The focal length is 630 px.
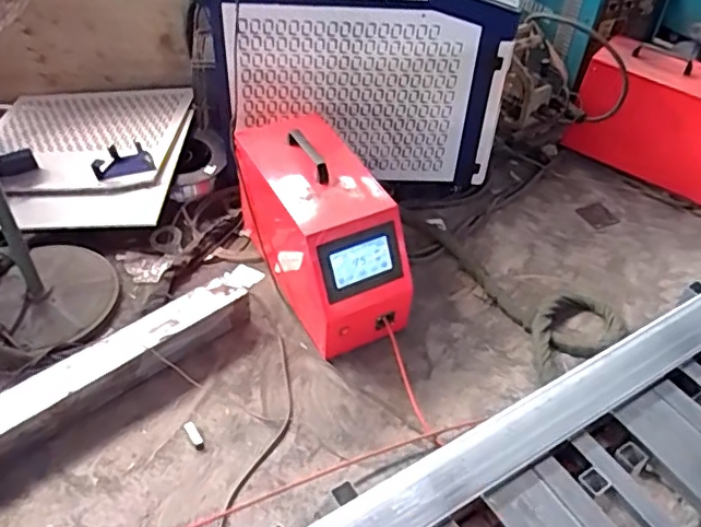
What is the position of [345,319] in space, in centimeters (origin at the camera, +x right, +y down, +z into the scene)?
(-1.3, 14.7, 166.4)

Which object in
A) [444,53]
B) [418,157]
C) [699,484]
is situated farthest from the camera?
[418,157]

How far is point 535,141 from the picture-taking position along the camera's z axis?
7.512 feet

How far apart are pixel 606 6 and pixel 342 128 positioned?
1177 millimetres

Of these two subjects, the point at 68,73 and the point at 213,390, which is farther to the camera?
the point at 68,73

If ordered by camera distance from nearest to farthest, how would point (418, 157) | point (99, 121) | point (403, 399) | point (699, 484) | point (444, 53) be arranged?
1. point (699, 484)
2. point (403, 399)
3. point (444, 53)
4. point (418, 157)
5. point (99, 121)

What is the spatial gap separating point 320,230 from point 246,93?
0.597 meters

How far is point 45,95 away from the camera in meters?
2.323

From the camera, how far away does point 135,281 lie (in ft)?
5.922

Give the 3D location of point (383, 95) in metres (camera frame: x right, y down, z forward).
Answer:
(0.099, -0.500, 1.893)

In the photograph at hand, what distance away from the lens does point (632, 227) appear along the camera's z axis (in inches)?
82.63

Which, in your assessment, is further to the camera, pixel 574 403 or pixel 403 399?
pixel 403 399

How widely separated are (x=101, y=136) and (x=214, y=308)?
0.840 metres

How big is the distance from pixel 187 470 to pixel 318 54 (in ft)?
3.750

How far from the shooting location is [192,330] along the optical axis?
1.578 meters

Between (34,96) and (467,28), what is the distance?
1.580 m

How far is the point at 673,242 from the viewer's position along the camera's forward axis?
6.801 feet

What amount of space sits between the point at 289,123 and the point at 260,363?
2.435 ft

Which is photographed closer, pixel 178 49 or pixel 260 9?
pixel 260 9

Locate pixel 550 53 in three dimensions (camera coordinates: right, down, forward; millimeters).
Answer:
(689, -723, 2183)

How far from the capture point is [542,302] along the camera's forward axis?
5.991 feet

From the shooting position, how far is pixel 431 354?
66.27 inches

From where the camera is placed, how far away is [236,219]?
200.0cm
